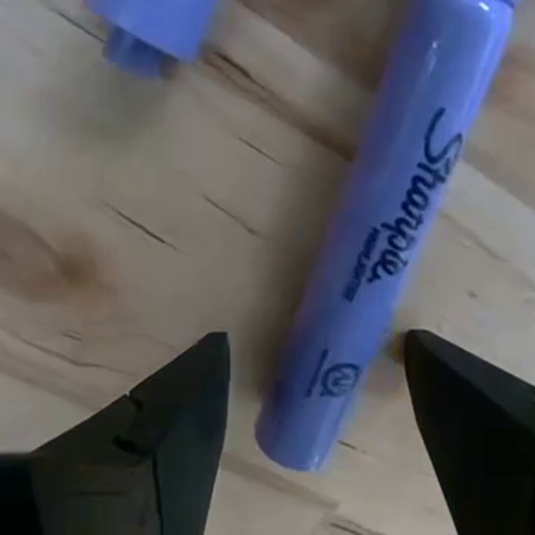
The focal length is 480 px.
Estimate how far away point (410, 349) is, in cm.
10.2
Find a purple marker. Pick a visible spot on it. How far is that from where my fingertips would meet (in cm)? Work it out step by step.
Where the fingertips would meet: pixel (323, 350), depth: about 10.9 cm
Purple marker: pixel (455, 31), depth: about 7.6 cm
Ahead = object depth - fingertip depth = 7.6 - 10.9 = -3.3 cm
Right of the fingertips: about 1.8 cm
Down from the fingertips: about -5.6 cm
Distance = sqrt(ahead^2 + right^2 + down^2) = sqrt((-3.3)^2 + 1.8^2 + (-5.6)^2) = 6.7 cm
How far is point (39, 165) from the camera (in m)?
0.10
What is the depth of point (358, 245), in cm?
8.8
